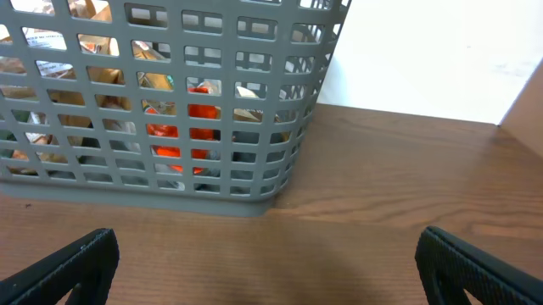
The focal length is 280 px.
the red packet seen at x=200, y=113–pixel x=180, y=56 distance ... 2.2 in.
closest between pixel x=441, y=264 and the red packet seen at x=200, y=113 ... Pixel x=441, y=264.
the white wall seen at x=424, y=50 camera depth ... 21.6 in.
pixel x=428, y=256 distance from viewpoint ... 3.5 in.
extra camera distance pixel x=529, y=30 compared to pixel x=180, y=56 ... 13.0 in.
